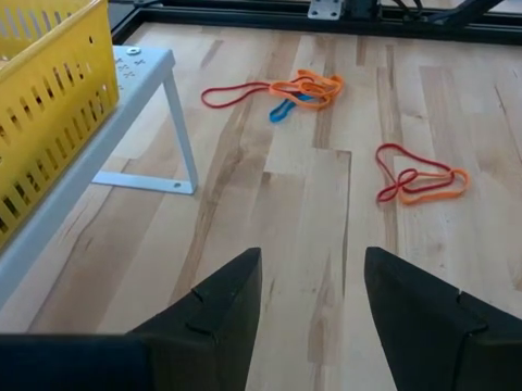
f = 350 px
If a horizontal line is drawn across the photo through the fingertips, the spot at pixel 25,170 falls above it.
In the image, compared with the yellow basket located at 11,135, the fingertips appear lower.
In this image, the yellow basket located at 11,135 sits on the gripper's left.
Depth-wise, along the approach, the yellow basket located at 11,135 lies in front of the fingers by 1.2 inches.
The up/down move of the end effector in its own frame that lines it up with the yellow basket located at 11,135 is 1.3 inches up.
